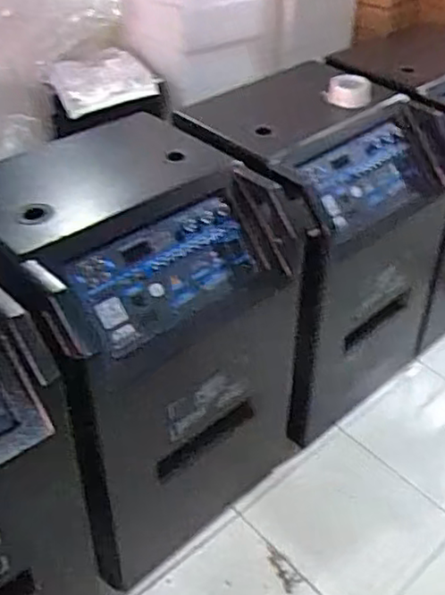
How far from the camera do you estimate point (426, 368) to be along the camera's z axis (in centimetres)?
216.5

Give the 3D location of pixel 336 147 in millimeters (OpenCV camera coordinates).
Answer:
(266, -351, 1527)

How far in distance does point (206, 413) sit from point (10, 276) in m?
0.518

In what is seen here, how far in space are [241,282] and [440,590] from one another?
0.871m

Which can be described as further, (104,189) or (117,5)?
(117,5)

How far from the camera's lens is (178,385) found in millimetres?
1307

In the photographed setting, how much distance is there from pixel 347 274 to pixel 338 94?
445mm

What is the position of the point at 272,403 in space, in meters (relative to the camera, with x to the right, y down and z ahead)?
(0.122, 0.257, 1.623)

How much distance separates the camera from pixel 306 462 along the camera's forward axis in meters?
1.780

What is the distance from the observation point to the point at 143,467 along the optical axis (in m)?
1.364

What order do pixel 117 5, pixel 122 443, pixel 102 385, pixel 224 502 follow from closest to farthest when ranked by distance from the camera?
1. pixel 102 385
2. pixel 122 443
3. pixel 224 502
4. pixel 117 5

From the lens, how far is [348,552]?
1.605 meters

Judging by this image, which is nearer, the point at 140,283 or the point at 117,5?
the point at 140,283

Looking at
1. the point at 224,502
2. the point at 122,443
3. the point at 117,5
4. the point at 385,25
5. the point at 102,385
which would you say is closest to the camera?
the point at 102,385

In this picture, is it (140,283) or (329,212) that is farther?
(329,212)

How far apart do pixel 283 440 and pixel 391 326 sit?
0.441 metres

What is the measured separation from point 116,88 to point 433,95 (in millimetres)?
1040

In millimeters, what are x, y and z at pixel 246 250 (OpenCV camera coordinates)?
(48, -96, 1333)

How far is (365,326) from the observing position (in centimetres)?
173.3

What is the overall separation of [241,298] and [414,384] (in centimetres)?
103.6

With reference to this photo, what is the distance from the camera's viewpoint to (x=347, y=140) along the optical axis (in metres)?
1.554

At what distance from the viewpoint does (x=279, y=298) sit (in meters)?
1.395

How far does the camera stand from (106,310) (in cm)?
117.1
